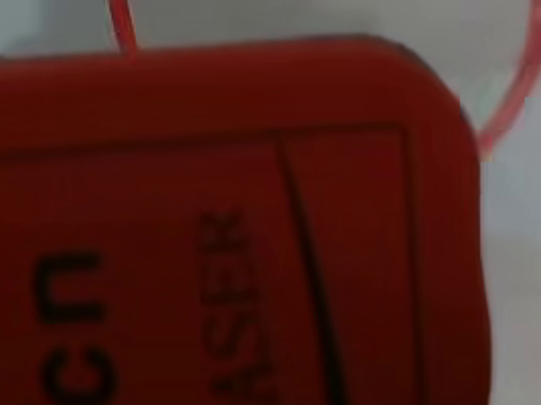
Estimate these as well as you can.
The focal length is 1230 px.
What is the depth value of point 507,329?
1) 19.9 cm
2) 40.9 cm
1)

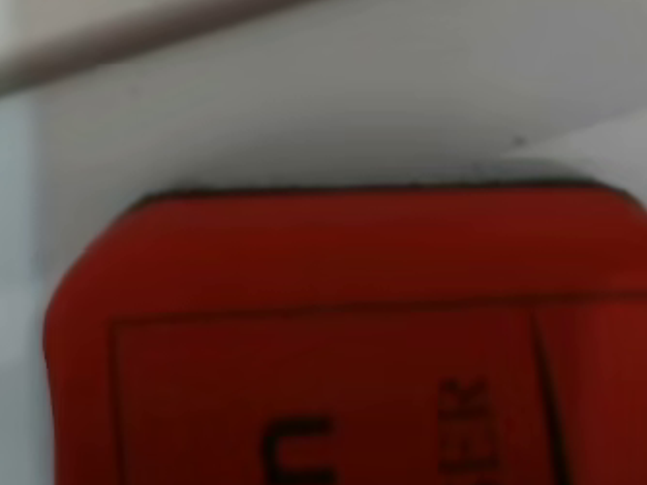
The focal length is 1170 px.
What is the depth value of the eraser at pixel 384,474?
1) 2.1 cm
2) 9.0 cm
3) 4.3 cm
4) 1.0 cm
2)

